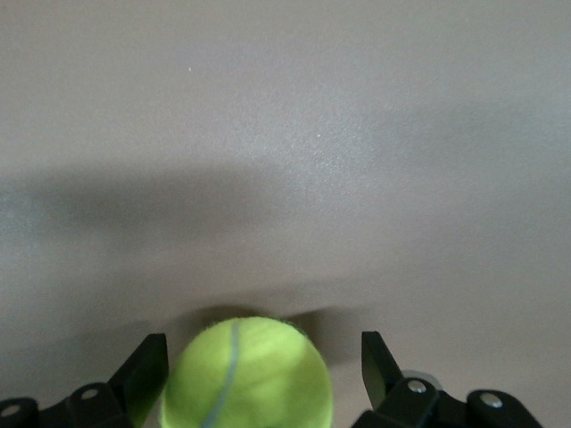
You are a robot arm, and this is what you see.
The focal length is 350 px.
Input: Which one is more in the foreground, the surface at x=544, y=198 or the surface at x=142, y=96?
Output: the surface at x=142, y=96
Input: is the surface at x=278, y=271 more distant from the lens than the surface at x=190, y=376
Output: yes
Input: Tell me which of the surface at x=149, y=312 and the surface at x=251, y=395 is more distant from the lens.
Output: the surface at x=149, y=312
Input: Guess how far the surface at x=58, y=172 is from the lens.
Output: 152 millimeters
